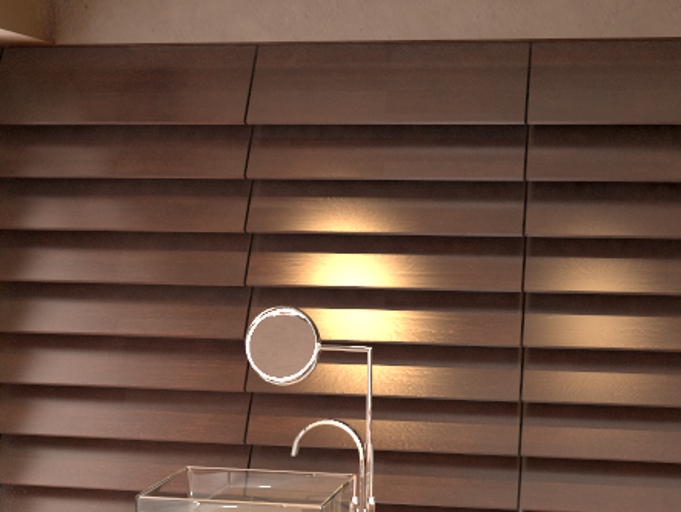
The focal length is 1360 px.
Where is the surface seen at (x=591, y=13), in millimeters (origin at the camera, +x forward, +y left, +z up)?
(4629, -848, 819)

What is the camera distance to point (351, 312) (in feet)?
15.8

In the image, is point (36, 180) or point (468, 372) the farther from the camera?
point (36, 180)

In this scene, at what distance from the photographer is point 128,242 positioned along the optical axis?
501 centimetres

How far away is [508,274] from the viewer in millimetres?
4667

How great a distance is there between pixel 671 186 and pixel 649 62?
0.43 m

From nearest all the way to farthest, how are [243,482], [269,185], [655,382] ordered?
1. [243,482]
2. [655,382]
3. [269,185]

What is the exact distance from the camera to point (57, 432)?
16.5 ft

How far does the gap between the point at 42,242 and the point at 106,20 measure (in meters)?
0.84

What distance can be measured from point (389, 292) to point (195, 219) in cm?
74

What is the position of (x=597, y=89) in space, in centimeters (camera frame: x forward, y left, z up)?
(462, -87, 56)

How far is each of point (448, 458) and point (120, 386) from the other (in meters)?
1.22

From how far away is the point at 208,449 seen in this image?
4.98 metres

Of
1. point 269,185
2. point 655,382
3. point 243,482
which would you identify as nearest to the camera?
point 243,482

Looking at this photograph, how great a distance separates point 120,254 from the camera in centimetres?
499

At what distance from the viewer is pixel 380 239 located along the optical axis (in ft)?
15.8

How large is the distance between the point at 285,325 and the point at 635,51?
206 cm

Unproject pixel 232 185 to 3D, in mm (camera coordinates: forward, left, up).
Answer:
(4932, 385, 252)

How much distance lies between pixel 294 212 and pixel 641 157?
3.99 ft

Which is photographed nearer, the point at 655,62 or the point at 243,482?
the point at 243,482

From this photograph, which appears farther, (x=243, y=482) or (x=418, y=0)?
(x=418, y=0)

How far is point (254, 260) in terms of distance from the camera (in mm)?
4877

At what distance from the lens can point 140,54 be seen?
5044 mm
